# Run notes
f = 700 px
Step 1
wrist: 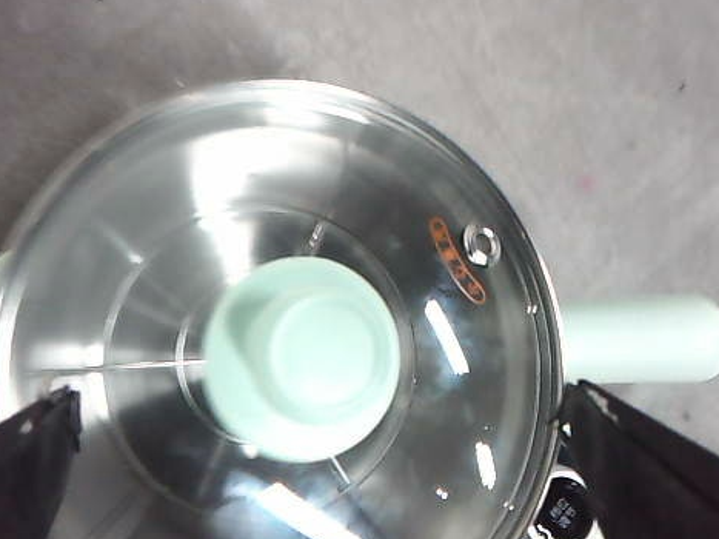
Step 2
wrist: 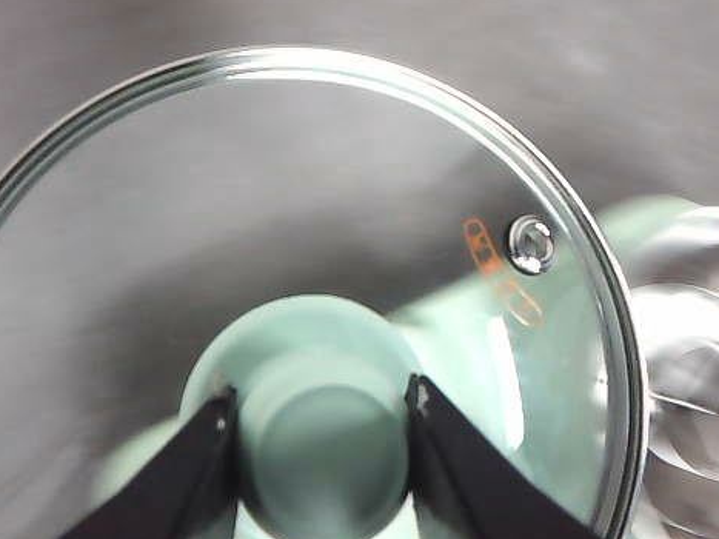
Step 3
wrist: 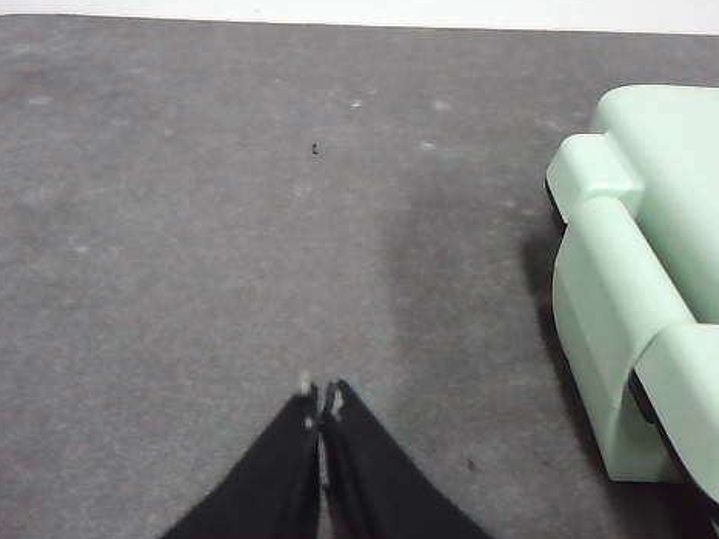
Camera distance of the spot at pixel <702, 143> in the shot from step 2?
46 cm

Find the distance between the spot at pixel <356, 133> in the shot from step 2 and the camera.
41 cm

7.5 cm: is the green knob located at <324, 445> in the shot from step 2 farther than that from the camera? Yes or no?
yes

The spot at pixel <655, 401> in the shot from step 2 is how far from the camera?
33 cm

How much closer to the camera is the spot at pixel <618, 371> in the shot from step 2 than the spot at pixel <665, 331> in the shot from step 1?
9 cm

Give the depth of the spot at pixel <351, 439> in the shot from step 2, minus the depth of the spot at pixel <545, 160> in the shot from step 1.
-28 cm

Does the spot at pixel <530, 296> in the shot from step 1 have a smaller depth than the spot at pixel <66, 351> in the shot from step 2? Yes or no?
yes

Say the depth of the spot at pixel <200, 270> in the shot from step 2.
38 cm

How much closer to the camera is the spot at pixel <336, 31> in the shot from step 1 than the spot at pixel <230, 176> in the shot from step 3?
6 cm

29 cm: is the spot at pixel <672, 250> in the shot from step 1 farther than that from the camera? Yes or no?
yes

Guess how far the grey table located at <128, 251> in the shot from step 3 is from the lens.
35 cm

